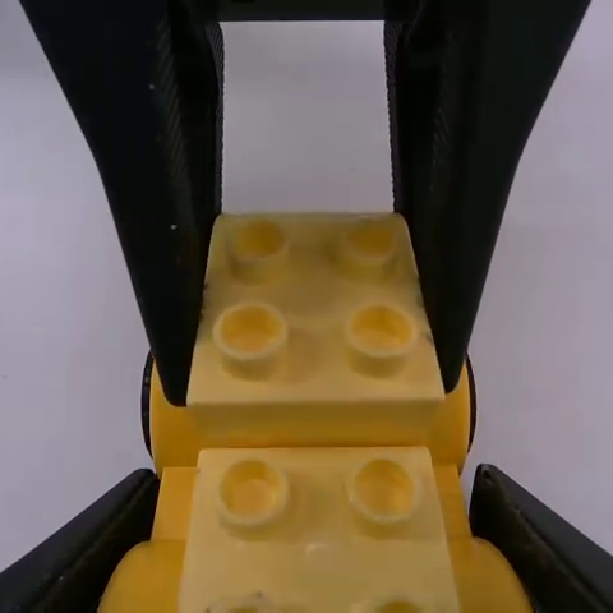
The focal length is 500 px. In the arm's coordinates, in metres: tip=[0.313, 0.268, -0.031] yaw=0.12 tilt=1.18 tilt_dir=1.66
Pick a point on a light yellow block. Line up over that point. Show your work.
Light yellow block: pixel (307, 530)
Spot straight below the gripper: (314, 495)
Offset right in the image ~ -0.003 m
Offset up in the image ~ -0.017 m
Image right, in the arm's axes = (cos(yaw), sin(yaw)) = (cos(0.12), sin(0.12)) = (0.993, 0.120)
Image up, in the arm's axes = (-sin(yaw), cos(yaw)) = (-0.120, 0.993)
Move = offset right * image right + offset up * image up = -0.003 * (0.993, 0.120) + (-0.017) * (-0.120, 0.993) = (-0.001, -0.017) m
New position = tip + move = (0.313, 0.268) + (-0.001, -0.017) = (0.312, 0.251) m
Length of the move = sqrt((-0.001)**2 + (-0.017)**2) = 0.017 m
Lined up before moving (within 0.02 m)? 0.017 < 0.02, so yes
